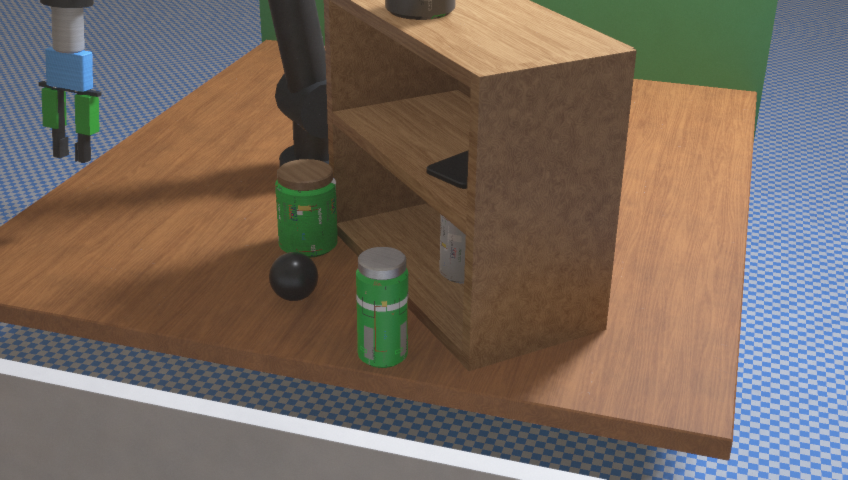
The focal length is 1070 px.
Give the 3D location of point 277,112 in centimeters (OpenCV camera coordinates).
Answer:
(-27.4, -23.9, 200.0)

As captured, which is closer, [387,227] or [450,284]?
[450,284]

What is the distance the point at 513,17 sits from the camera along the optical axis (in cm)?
128.6

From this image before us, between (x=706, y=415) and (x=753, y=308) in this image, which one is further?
(x=753, y=308)

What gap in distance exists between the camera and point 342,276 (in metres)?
1.462

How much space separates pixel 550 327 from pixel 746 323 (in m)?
1.397

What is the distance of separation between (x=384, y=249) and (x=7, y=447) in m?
0.459

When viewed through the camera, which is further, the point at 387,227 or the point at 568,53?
the point at 387,227

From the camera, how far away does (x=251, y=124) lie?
6.384 ft

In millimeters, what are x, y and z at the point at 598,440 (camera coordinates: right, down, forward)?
(352, 405, 2156)

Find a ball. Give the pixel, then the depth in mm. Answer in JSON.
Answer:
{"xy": [293, 276], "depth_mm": 1364}

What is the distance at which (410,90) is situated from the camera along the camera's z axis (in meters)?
1.527

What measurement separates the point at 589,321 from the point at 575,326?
0.021 meters

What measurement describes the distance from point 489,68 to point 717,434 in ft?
1.539

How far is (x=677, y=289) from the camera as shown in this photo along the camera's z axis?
1.442 metres

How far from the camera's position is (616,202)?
126.4 centimetres

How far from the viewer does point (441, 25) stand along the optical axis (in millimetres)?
1254

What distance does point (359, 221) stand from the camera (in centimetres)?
157.0
